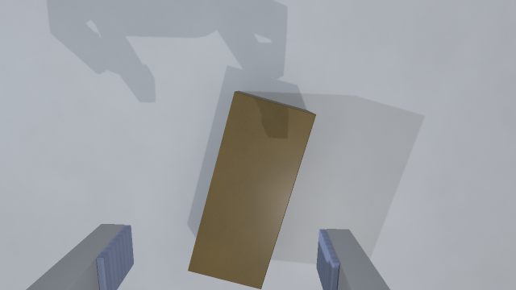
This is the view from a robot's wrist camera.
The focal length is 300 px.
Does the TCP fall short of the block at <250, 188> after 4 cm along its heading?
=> Yes.
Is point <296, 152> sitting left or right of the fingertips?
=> Right.
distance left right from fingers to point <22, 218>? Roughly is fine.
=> Left 16 cm.
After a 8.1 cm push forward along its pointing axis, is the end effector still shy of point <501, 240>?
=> Yes.
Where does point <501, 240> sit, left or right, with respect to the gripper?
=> Right.
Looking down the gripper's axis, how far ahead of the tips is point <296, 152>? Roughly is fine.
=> 7 cm.
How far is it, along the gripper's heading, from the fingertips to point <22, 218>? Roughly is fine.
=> 11 cm.
